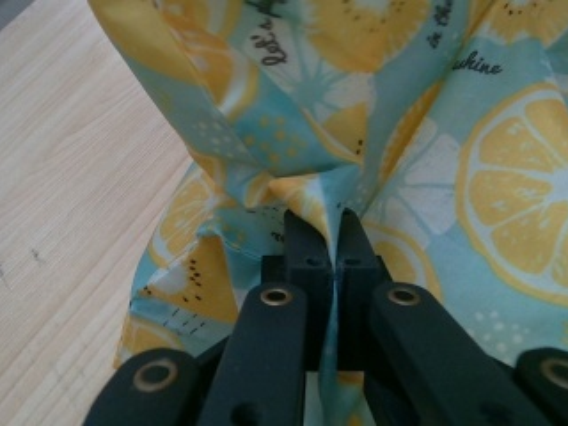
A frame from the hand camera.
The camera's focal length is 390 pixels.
What distance is the fabric @ x=524, y=178 from the camera at? It's roughly 12.3 cm from the lens.
Depth ordering question: pixel x=481, y=181 in front of pixel x=22, y=295 relative to the camera? yep
Estimate the distance that separates pixel x=329, y=267 and the fabric @ x=524, y=178. 8.2 cm or so.
Which is the more faraway one, pixel x=496, y=348 or pixel x=7, y=247? It's pixel x=7, y=247.
What is the Euclidean distance between pixel x=496, y=348 and pixel x=315, y=249? They're about 5.4 cm apart.
In the actual world, pixel x=481, y=181 is how far from pixel x=7, y=247? Roughly 24.6 cm.
